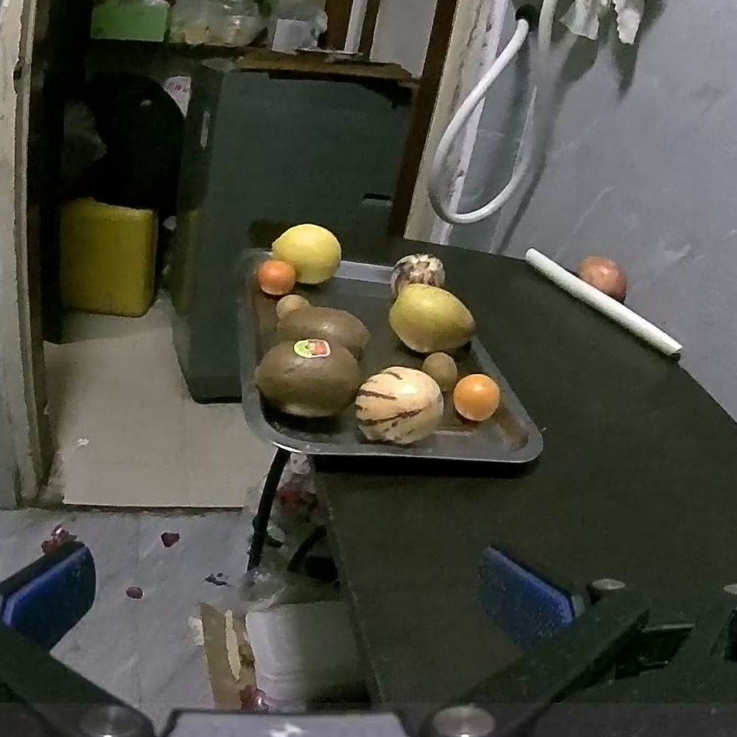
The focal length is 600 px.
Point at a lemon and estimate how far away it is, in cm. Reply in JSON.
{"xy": [307, 252], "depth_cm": 52.8}
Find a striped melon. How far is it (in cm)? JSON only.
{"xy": [398, 406], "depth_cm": 34.7}
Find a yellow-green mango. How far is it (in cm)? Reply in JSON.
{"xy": [430, 316], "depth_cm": 45.7}
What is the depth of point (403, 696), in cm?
23.6
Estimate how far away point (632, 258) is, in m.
0.676
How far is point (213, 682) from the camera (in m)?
0.754
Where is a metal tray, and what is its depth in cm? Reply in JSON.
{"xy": [514, 445], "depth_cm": 39.7}
